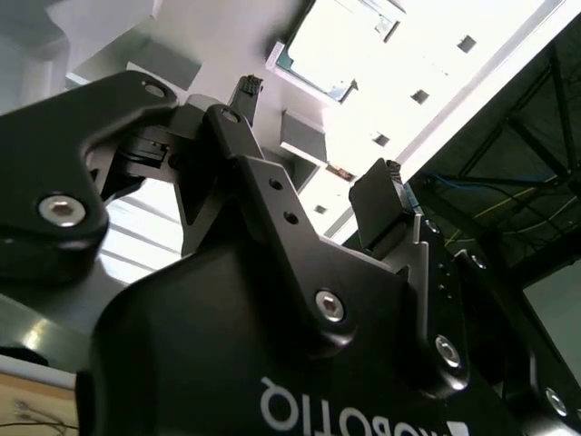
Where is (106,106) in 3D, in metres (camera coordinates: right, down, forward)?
(-0.044, -0.027, 0.087)

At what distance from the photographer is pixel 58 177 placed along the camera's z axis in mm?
65

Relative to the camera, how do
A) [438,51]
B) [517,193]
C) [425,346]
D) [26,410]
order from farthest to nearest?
[517,193] → [26,410] → [438,51] → [425,346]

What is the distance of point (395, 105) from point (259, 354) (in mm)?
226

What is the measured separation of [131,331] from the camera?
5.7 cm

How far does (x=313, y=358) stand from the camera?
2.66 inches

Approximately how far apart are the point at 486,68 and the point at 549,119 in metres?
1.12

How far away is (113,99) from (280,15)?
15.3 cm

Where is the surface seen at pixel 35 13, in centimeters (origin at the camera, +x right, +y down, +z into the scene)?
(-6.8, -5.4, 9.5)

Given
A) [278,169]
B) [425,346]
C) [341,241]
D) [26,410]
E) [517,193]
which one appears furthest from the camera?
[517,193]

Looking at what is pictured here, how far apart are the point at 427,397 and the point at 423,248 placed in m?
0.04

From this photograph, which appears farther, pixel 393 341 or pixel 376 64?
pixel 376 64

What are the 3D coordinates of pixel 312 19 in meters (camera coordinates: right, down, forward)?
(0.013, -0.110, 0.199)

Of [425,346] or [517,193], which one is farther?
[517,193]

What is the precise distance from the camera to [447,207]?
1.36 meters

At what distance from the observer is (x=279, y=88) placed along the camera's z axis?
0.791ft

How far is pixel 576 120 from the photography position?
3.646ft

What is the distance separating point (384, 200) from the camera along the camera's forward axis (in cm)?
14.5

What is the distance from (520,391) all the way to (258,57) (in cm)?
21.3

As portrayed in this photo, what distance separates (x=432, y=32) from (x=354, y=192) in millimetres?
127

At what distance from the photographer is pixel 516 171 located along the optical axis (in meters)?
1.24

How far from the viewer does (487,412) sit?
0.08 metres
